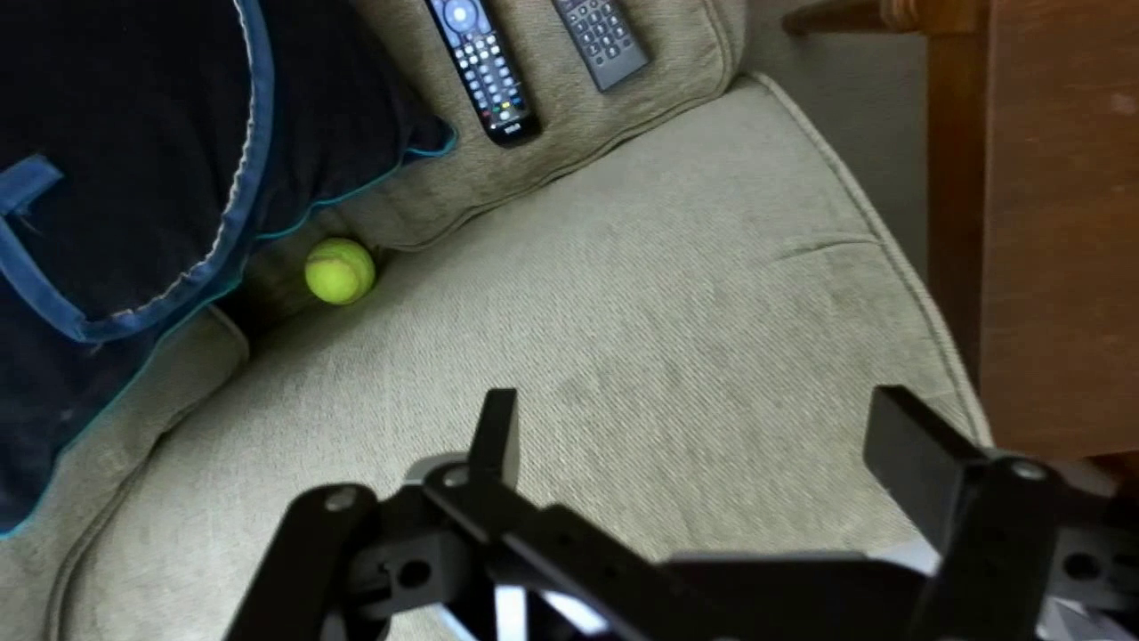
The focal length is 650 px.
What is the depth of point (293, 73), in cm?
44.1
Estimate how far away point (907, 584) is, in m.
0.090
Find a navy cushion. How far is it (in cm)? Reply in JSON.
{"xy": [117, 143], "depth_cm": 37.0}
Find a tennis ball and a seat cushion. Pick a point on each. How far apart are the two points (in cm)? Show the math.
Tennis ball: at (340, 271), depth ≈ 62.1 cm
Seat cushion: at (578, 120), depth ≈ 58.3 cm
Gap in the image plane ≈ 26.2 cm
Depth gap = 62.1 − 58.3 = 3.8 cm
Total distance = √(gap in the image plane² + depth gap²) = √(26.2² + 3.8²) = 26.5 cm
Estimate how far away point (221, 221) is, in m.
0.424
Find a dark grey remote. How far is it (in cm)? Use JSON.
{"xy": [605, 40], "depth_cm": 53.2}
